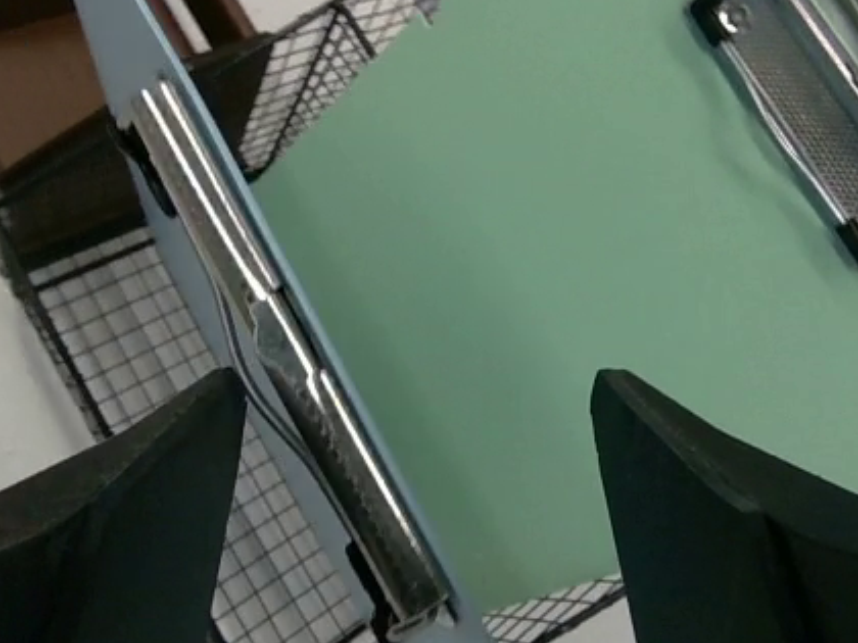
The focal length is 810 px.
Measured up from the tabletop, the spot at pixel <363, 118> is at 18 centimetres.
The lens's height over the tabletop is 45 centimetres.
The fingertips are 31 centimetres off the tabletop.
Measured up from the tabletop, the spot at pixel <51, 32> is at 9 centimetres.
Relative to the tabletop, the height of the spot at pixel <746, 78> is 30 centimetres.
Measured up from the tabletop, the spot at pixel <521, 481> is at 16 centimetres.
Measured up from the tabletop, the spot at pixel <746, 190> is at 28 centimetres.
